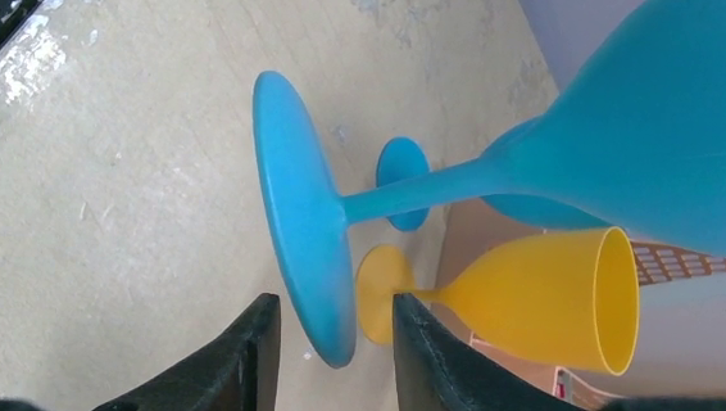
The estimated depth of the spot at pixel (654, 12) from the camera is 12.2 cm.
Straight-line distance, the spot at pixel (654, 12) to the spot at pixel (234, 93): 24.3 cm.
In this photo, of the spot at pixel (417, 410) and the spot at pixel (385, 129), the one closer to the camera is the spot at pixel (417, 410).
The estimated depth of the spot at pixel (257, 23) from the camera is 34.0 cm.
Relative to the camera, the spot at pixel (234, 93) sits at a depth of 32.2 cm.
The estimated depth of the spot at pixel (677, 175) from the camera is 11.8 cm.
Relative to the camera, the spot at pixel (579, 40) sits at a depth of 68.8 cm.
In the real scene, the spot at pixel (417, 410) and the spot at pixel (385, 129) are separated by 34.9 cm, point to point.
